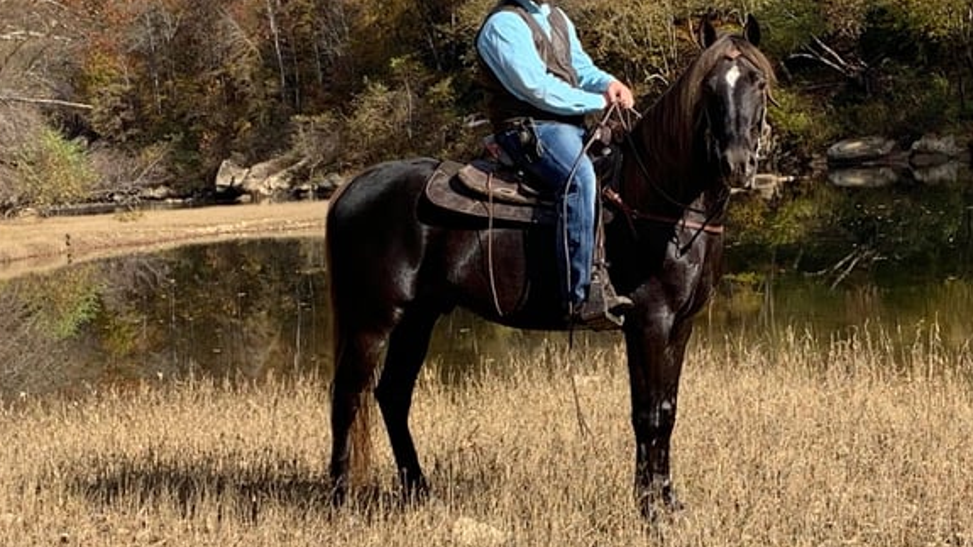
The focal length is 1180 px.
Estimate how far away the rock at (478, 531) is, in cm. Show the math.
Endpoints: (451, 525), (504, 542)
Actual size ≈ 32.4 cm
Size in pixels = √((504 − 451)² + (542 − 525)²) = 56 px
Depth = focal length × actual size / size in pixels = 1180 × 32.4 / 56 = 682.7 cm
